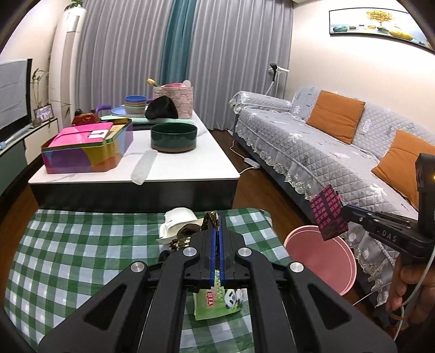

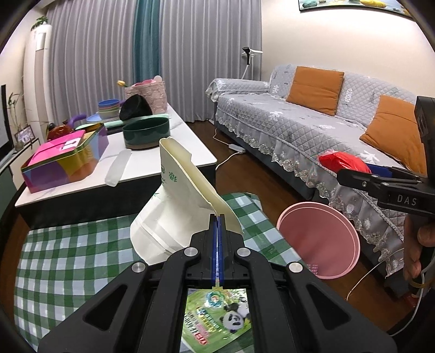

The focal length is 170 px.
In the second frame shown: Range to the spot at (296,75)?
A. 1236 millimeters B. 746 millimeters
A
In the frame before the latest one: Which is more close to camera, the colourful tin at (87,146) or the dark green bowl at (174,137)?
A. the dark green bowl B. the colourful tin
B
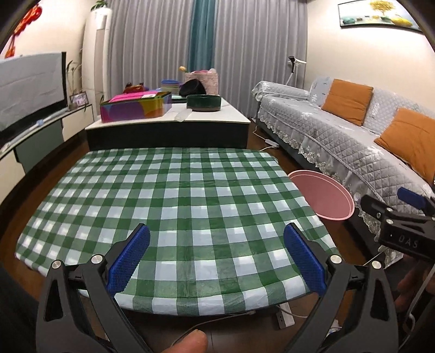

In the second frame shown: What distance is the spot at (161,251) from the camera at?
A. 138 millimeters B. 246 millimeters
A
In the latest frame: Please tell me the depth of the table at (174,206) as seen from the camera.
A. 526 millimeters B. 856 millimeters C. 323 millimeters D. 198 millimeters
C
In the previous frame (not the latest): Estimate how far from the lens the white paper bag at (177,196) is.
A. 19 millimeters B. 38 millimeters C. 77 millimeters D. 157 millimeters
D
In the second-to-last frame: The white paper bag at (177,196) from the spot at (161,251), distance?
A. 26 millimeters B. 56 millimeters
B
